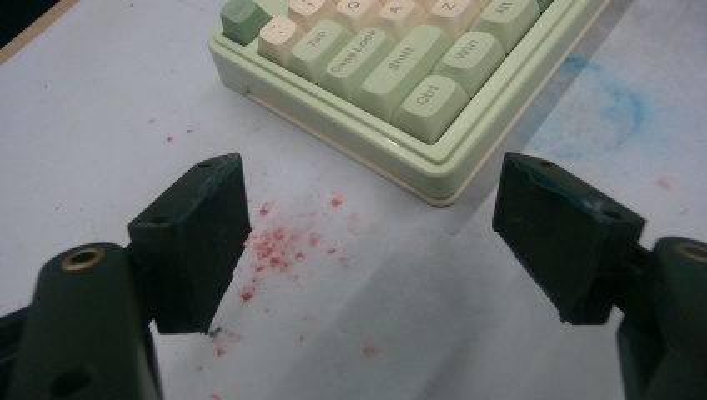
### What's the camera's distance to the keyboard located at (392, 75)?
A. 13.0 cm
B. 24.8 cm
A

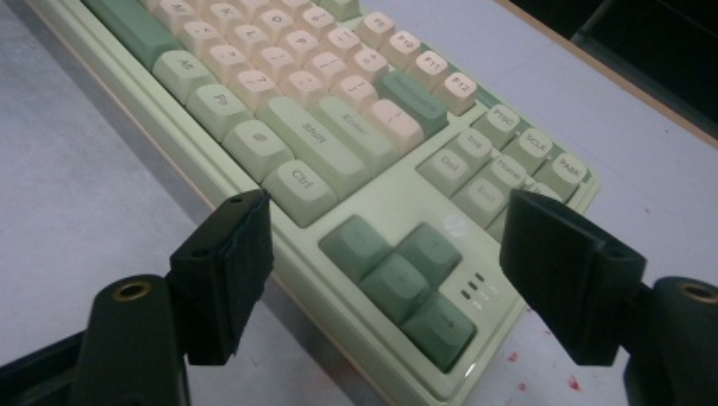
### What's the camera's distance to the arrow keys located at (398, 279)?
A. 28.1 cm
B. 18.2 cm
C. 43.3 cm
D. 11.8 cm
D

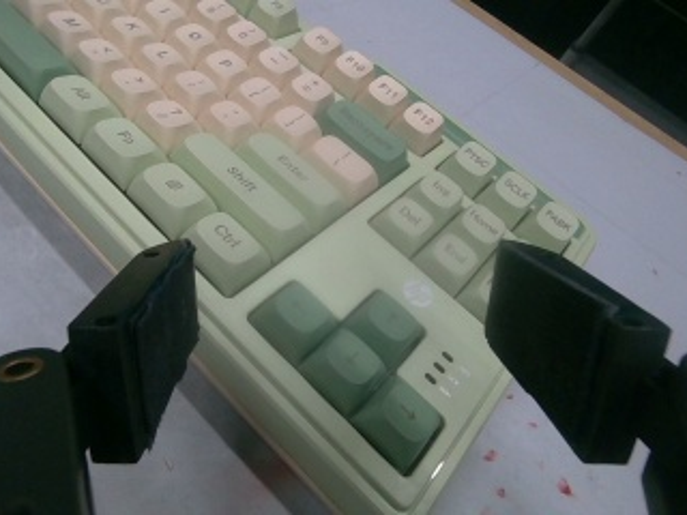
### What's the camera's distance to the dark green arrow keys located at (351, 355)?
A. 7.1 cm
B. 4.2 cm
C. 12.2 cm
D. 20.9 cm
C

